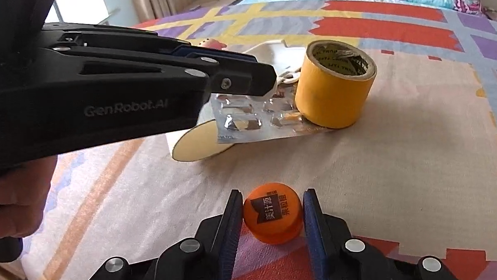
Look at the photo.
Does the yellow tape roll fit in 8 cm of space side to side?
yes
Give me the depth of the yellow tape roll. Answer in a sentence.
The yellow tape roll sits about 12.8 cm away.
